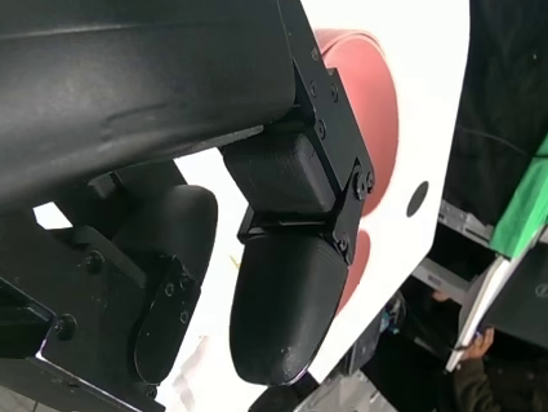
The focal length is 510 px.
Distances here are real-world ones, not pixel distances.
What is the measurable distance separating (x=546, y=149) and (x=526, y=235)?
0.919 feet

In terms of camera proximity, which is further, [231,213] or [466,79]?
[466,79]

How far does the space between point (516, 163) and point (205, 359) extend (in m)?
0.799

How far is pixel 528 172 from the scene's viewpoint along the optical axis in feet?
3.273

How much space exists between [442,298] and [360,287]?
0.995 m

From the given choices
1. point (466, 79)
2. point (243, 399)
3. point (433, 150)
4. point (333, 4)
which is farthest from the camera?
point (466, 79)

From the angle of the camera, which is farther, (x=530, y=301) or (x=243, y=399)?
(x=530, y=301)

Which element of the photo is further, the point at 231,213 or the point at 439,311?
the point at 439,311

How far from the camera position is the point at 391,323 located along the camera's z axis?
66.35 inches

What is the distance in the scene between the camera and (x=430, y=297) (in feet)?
5.345

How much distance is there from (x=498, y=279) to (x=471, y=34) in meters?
0.682

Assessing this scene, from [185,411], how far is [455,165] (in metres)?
0.842

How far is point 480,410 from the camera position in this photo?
1.396 metres

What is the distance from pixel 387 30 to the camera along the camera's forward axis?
46.2 cm

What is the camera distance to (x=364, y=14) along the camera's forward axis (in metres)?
0.423

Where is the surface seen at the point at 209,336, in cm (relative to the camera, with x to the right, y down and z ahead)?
(-5.8, 11.8, 45.9)

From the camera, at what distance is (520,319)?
151.5 cm

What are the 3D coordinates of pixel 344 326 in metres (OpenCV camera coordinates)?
(0.105, 0.177, 0.739)

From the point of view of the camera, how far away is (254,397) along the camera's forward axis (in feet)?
1.974

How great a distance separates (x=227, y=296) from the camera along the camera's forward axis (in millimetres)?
453

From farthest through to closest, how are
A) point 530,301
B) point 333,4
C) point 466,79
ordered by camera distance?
point 530,301, point 466,79, point 333,4

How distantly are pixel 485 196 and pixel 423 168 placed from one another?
49.5 cm

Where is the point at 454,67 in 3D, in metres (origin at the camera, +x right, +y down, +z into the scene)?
(0.219, -0.167, 0.619)
